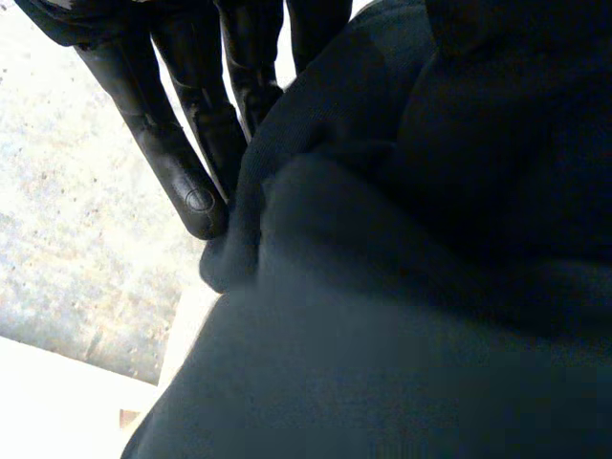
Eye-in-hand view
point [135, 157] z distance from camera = 17.8 inches
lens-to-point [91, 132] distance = 17.1 inches
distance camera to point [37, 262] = 16.6 inches
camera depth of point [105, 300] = 17.7 inches
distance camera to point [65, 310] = 17.1 inches
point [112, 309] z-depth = 17.8 inches
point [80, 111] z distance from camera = 16.9 inches
